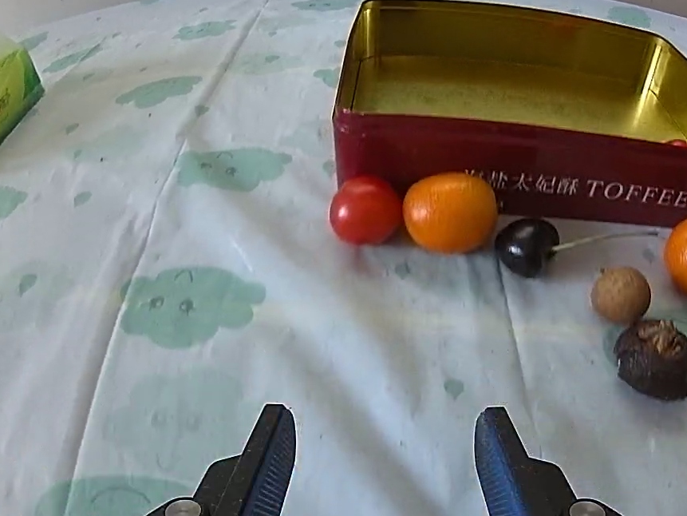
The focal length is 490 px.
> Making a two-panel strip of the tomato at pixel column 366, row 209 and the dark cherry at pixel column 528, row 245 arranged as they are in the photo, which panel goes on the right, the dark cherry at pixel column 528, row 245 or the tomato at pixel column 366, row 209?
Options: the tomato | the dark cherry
the dark cherry
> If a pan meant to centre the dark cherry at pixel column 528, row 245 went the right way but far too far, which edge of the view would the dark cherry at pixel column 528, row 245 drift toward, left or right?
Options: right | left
left
